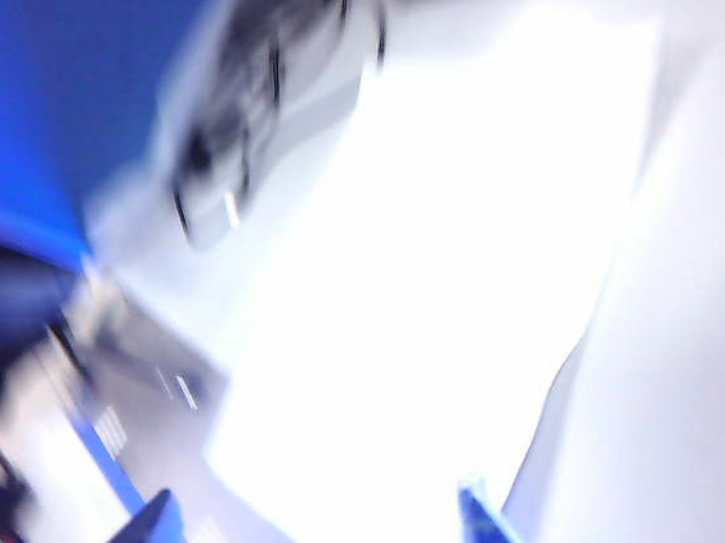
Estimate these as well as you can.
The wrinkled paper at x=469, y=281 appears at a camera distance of 11.6 inches.
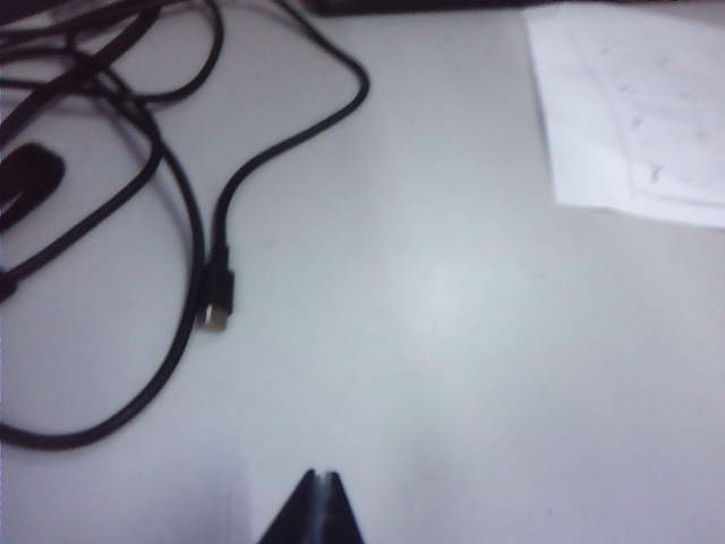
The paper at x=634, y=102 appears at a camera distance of 11.0 inches.
